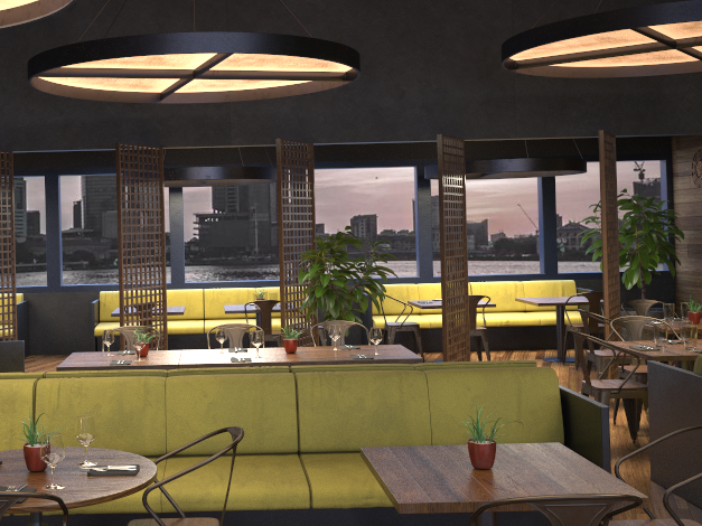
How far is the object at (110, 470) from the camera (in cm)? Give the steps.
Edges: (86, 470), (139, 469)
True span ≈ 21.6 cm
Span in the image = sqrt((139 - 86)^2 + (470 - 469)^2) = 53 px
Focal length ≈ 990 px
Distance = focal length * true span / span in the image = 990 * 21.6 / 53 = 403.5 cm
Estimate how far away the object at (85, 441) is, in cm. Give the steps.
Edges: (84, 415), (85, 468)
True span ≈ 22.7 cm
Span in the image = sqrt((85 - 84)^2 + (468 - 415)^2) = 53 px
Distance = focal length * true span / span in the image = 990 * 22.7 / 53 = 424.0 cm
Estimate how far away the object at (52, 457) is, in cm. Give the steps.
Edges: (52, 432), (52, 490)
True span ≈ 22.5 cm
Span in the image = 490 - 432 = 58 px
Distance = focal length * true span / span in the image = 990 * 22.5 / 58 = 384.1 cm
